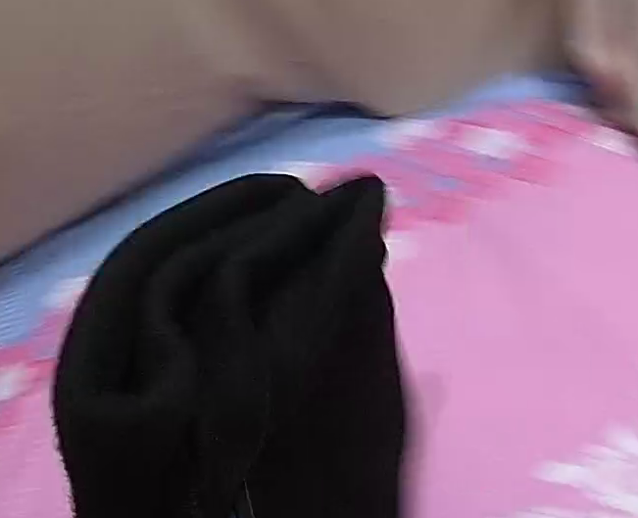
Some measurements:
Which sits closer to the camera, the point at x=171, y=71 or the point at x=101, y=193, in this frame?
The point at x=171, y=71

Judging from the image, how far is the point at x=467, y=180 from the point at x=267, y=18?
0.175m

Find out if the point at x=267, y=18 is farther than 0.29m from the camera
Return a boolean.
True

Along the viewing direction, how far away is the point at x=609, y=301?
0.288m

Are the camera and the point at x=64, y=44 separated by more than 0.2m? Return a boolean.
True

